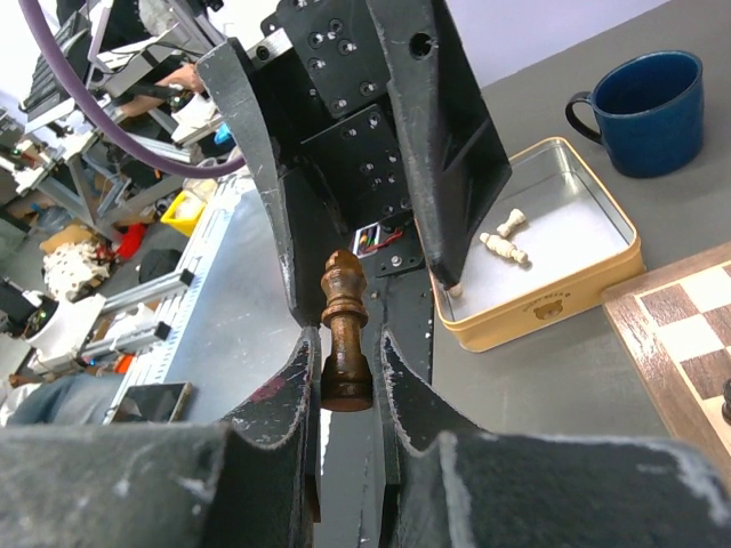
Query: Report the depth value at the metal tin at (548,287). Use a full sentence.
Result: The photo places the metal tin at (548,287) at a depth of 38.1 cm.
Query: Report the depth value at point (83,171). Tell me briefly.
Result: The photo places point (83,171) at a depth of 306.1 cm.
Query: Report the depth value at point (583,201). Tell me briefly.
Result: The photo places point (583,201) at a depth of 47.4 cm.
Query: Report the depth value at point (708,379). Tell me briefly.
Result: The photo places point (708,379) at a depth of 30.4 cm.
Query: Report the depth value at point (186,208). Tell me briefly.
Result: The photo places point (186,208) at a depth of 303.2 cm.
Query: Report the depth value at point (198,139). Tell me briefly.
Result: The photo places point (198,139) at a depth of 141.6 cm.
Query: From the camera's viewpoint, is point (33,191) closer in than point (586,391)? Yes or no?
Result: No
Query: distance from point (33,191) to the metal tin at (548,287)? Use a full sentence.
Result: In the real scene, point (33,191) and the metal tin at (548,287) are separated by 384.5 cm, point to point.
